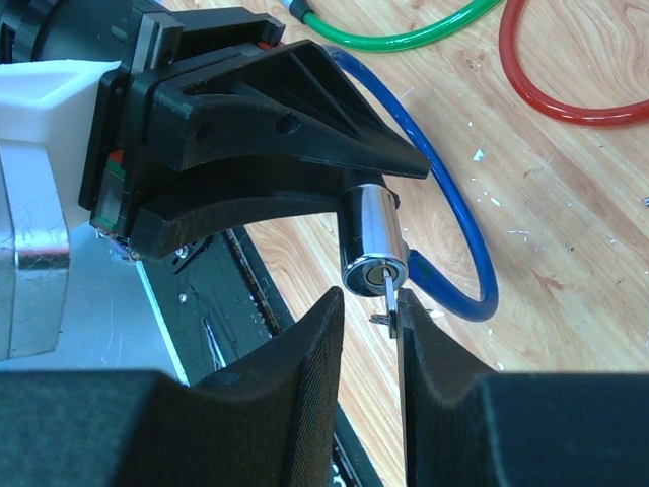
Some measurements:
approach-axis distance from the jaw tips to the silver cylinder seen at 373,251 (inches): 0.6
